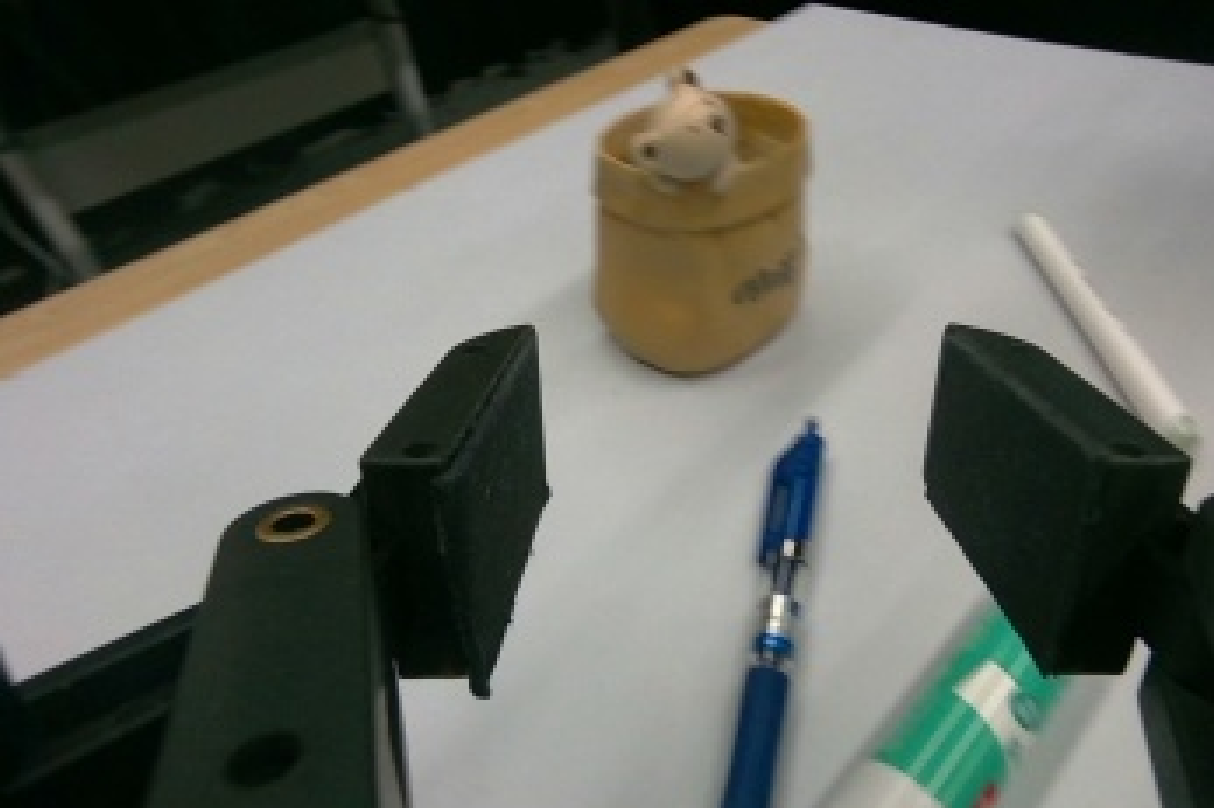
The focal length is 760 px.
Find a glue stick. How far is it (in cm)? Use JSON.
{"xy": [918, 792], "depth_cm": 15.3}
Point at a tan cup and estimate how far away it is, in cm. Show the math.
Location: (697, 288)
Endpoints: (600, 232), (802, 232)
Apparent span = 802 − 600 = 202 px
Real span ≈ 7.3 cm
Depth = focal length × real span / apparent span = 760 × 7.3 / 202 = 27.5 cm
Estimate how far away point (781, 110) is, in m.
0.278
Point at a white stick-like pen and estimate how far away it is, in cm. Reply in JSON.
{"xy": [1152, 397], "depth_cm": 25.2}
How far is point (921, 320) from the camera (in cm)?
30.7
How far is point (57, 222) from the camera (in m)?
1.316
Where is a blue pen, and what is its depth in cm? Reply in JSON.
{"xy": [795, 470], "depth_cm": 23.9}
